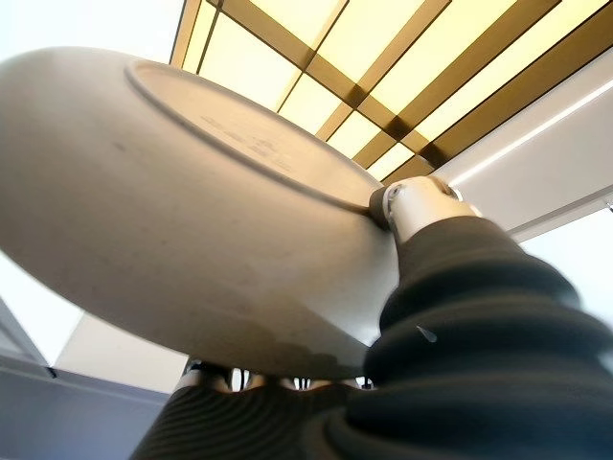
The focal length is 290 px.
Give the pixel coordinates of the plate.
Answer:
[191,211]

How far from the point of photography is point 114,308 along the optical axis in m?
0.07

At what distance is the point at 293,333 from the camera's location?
78mm

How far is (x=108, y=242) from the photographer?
0.238 feet

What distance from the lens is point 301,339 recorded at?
7.8cm

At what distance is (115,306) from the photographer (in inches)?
2.85
